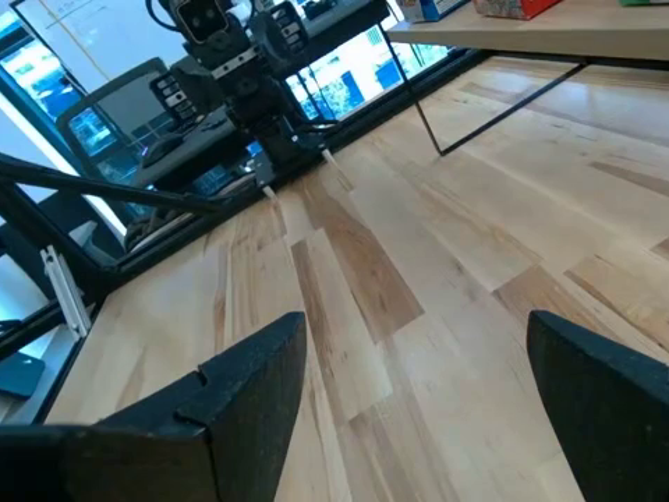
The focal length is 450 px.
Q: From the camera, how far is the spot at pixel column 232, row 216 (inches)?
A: approx. 29.1 inches
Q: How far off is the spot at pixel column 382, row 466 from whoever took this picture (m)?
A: approx. 0.245 metres
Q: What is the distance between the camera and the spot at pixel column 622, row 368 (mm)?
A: approx. 68 millimetres
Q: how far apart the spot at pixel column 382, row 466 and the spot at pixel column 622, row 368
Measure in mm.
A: approx. 203 millimetres
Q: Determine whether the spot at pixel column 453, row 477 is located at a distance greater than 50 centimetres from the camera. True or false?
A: false
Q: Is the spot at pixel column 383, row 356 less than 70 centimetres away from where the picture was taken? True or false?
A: true
